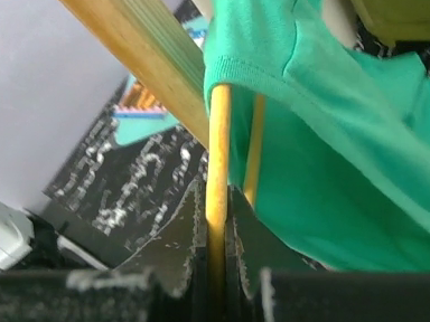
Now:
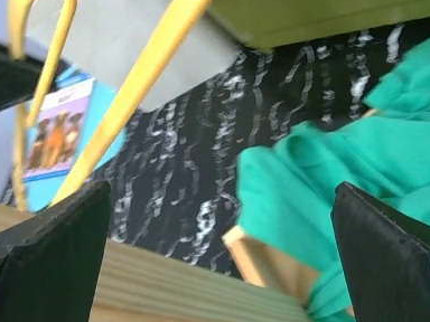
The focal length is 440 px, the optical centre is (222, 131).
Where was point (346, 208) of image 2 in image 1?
on the gripper
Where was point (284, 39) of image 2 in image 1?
[411, 34]
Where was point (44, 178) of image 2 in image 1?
[137, 117]
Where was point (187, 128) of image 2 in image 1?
hidden
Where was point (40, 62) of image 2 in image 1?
out of view
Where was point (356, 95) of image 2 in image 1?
out of view
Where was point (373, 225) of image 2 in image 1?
on the gripper
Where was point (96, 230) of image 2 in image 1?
on the gripper
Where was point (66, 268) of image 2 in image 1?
on the gripper
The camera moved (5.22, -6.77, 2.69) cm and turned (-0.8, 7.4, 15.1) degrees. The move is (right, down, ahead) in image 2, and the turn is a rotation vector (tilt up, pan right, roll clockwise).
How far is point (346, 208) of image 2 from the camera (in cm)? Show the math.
In image 1: it moves with the camera, so can't triangulate
Depth ~ 13.1 cm
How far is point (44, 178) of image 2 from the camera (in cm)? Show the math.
In image 1: (137, 117)
Lens distortion: small
Without the rotation = (137, 117) rotated by (0.8, -7.4, -15.1) degrees = (75, 141)
Shift in y = 141 - 178 = -37 px
Pixels from centre = 141 - 131 = 10 px
Depth = (focal length * move down - pixels from centre * move ahead) / shift = (440 * (-6.77) - 10 * 2.69) / (-37) = (-2978.8 - 26.9) / (-37) = -3005.7 / (-37) = 81.2 cm
